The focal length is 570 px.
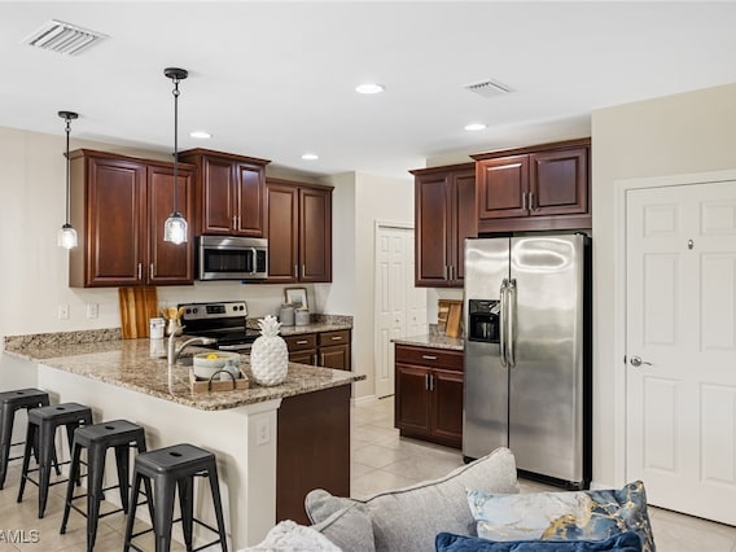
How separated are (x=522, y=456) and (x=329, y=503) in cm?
295

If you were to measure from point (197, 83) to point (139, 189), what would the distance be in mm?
1747

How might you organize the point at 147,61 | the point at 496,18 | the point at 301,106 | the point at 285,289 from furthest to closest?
the point at 285,289 > the point at 301,106 > the point at 147,61 > the point at 496,18

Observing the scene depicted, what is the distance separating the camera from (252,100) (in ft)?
12.0

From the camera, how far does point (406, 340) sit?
511 centimetres

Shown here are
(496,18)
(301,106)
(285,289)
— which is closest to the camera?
(496,18)

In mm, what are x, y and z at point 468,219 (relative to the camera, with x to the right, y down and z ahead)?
(876, -492, 5018)

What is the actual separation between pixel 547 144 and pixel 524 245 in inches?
30.8

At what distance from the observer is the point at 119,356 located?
3.98 m

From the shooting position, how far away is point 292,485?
9.70ft

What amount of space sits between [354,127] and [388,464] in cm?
262

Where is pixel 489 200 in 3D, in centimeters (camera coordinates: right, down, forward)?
(96, -60, 457)

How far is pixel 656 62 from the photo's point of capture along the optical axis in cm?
300

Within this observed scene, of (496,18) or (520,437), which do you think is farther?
(520,437)

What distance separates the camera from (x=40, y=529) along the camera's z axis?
3.30m

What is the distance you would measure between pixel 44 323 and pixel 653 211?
4.50 metres

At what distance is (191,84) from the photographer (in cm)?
335

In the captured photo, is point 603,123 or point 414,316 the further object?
point 414,316

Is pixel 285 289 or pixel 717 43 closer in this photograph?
pixel 717 43

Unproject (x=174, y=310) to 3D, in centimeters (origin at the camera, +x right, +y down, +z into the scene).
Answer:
(-165, 29, 488)

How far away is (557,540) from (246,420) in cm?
165

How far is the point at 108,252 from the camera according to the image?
4.56 m

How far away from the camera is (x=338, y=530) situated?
1.40 m
